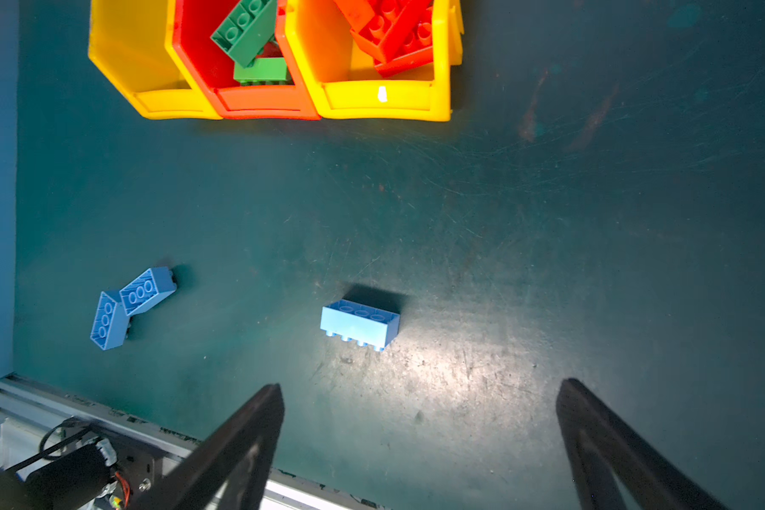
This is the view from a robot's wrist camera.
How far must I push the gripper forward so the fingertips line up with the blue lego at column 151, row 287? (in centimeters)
21.8 cm more.
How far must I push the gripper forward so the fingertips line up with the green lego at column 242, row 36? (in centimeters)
24.6 cm more.
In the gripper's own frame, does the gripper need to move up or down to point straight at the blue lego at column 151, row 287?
It's down in the gripper's frame.
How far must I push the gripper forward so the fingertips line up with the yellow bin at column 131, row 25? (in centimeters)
30.4 cm more.
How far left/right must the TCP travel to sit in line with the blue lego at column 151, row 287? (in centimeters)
29.8 cm to the left or so.
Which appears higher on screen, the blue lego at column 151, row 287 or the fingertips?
In the camera image, the blue lego at column 151, row 287 appears higher than the fingertips.
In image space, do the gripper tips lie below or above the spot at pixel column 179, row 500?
In the photo, the gripper tips are above the spot at pixel column 179, row 500.
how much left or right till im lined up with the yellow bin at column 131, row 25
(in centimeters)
Approximately 28.7 cm to the left.
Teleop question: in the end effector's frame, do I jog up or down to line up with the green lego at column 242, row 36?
You'd move up.
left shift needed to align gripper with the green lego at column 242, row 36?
Yep
